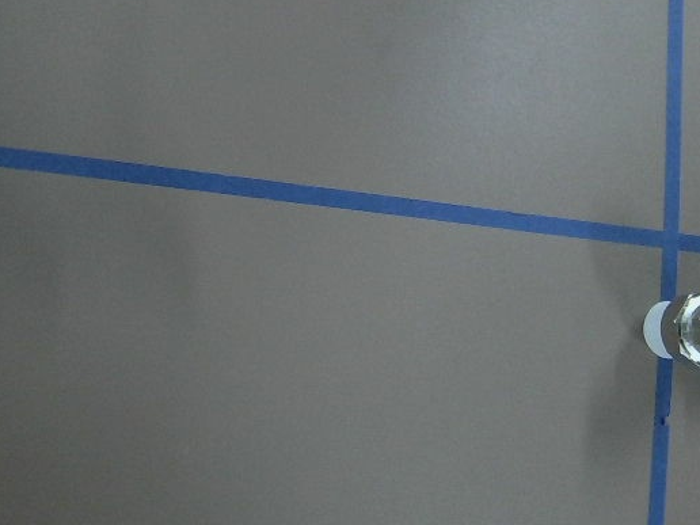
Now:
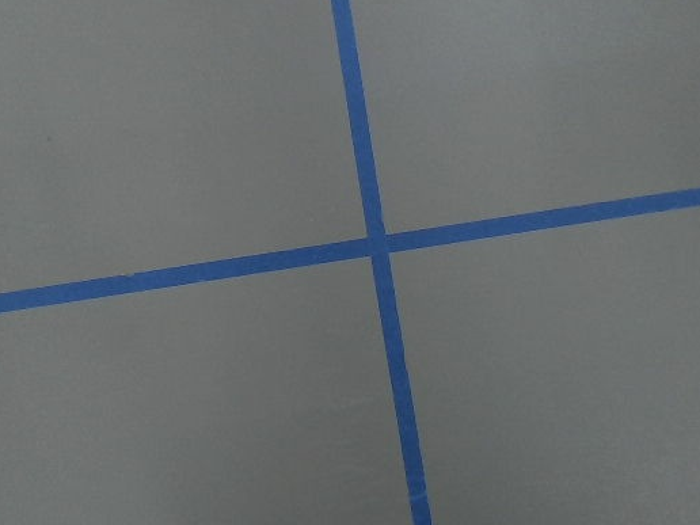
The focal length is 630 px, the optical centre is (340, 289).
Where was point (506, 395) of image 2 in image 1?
[23, 347]
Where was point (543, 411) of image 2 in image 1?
[61, 376]
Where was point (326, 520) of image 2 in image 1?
out of view
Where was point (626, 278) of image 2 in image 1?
[196, 257]
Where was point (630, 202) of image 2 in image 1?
[223, 180]
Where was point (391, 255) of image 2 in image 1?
out of view
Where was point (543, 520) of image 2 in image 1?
[25, 496]
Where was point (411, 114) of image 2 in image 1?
[7, 23]
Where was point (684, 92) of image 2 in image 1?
[314, 85]
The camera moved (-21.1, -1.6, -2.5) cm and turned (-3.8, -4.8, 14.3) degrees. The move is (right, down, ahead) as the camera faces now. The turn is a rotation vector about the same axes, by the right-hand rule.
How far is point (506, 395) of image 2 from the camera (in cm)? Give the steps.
Match in image 1: (23, 347)
Lens distortion: small
With the camera's turn undone = (23, 347) rotated by (3.8, 4.8, -14.3) degrees = (106, 371)
Disparity in x = 106 - 506 = -400 px
Pixels from centre = 106 - 340 = -234 px
Depth = (focal length * move right - pixels from centre * move ahead) / disparity = (630 * (-21.1) - (-234) * (-2.5)) / (-400) = (-13293 - 585) / (-400) = -13878 / (-400) = 34.7 cm
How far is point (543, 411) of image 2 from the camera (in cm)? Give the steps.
Match in image 1: (61, 376)
Lens distortion: small
With the camera's turn undone = (61, 376) rotated by (3.8, 4.8, -14.3) degrees = (147, 389)
Disparity in x = 147 - 543 = -396 px
Pixels from centre = 147 - 340 = -193 px
Depth = (focal length * move right - pixels from centre * move ahead) / disparity = (630 * (-21.1) - (-193) * (-2.5)) / (-396) = (-13293 - 482.5) / (-396) = -13775.5 / (-396) = 34.8 cm
